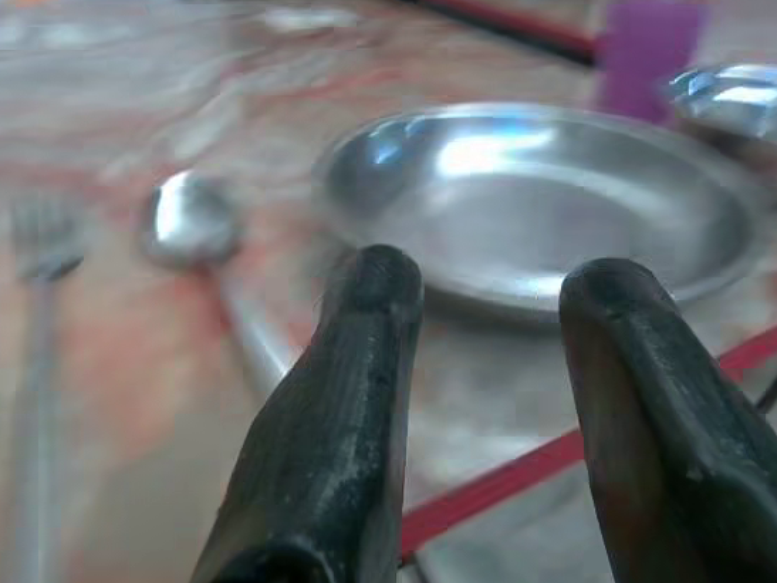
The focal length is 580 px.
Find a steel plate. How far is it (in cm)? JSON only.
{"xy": [540, 205], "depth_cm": 29.9}
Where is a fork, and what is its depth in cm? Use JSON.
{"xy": [40, 327], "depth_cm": 20.8}
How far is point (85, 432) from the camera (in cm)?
17.0
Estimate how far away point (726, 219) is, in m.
0.257
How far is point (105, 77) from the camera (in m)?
0.472
